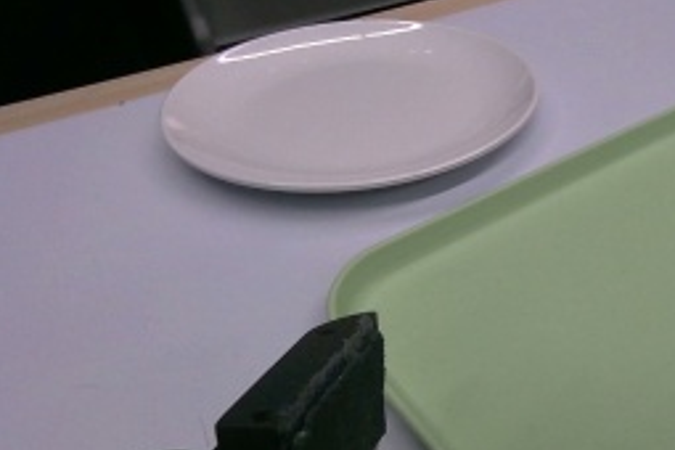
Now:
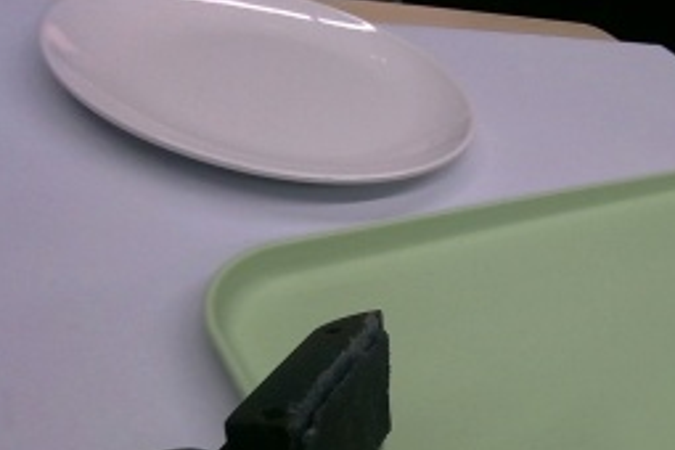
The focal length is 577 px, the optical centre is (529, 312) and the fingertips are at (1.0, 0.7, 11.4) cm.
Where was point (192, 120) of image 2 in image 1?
[289, 159]
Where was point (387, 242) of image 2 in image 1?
[476, 220]
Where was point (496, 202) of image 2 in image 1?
[574, 152]
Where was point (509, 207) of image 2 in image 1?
[589, 154]
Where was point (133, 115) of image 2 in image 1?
[242, 169]
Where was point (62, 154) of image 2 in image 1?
[199, 217]
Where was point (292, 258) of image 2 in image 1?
[395, 256]
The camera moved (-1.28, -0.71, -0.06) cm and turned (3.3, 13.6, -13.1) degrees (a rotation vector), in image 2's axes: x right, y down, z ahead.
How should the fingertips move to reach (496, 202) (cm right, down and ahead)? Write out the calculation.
Same point in image 1: (574, 152)
Lens distortion: small
Corrected for the turn = (574, 152) rotated by (-3.3, -13.6, 13.1) degrees = (469, 185)
Shift in x = 469 − 496 = -27 px
Pixels from centre = 469 − 529 = -60 px
Depth = (focal length × move right − pixels from centre × move ahead) / shift = (577 × (-1.28) − (-60) × (-0.06)) / (-27) = (-738.56 − 3.6) / (-27) = -742.16 / (-27) = 27.5 cm
Right of the camera = (x − centre x) × depth / focal length = (496 − 529) × 27.5 / 577 = -1.6 cm
Down from the camera = (y − centre y) × depth / focal length = (202 − 312) × 27.5 / 577 = -5.2 cm
Offset = (right, down, depth) − fingertips = (-1.6, -5.2, 27.5) − (1.0, 0.7, 11.4) = (-2.6, -5.9, 16.1) cm
Between the fingers? no
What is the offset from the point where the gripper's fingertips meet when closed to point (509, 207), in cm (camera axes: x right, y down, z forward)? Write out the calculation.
Same point in image 1: (589, 154)
Lens distortion: small
Corrected for the turn = (589, 154) rotated by (-3.3, -13.6, 13.1) degrees = (483, 191)
Shift in x = 483 − 509 = -26 px
Pixels from centre = 483 − 529 = -46 px
Depth = (focal length × move right − pixels from centre × move ahead) / shift = (577 × (-1.28) − (-46) × (-0.06)) / (-26) = (-738.56 − 2.76) / (-26) = -741.32 / (-26) = 28.5 cm
Right of the camera = (x − centre x) × depth / focal length = (509 − 529) × 28.5 / 577 = -1.0 cm
Down from the camera = (y − centre y) × depth / focal length = (207 − 312) × 28.5 / 577 = -5.2 cm
Offset = (right, down, depth) − fingertips = (-1.0, -5.2, 28.5) − (1.0, 0.7, 11.4) = (-2.0, -5.9, 17.1) cm
Between the fingers? no
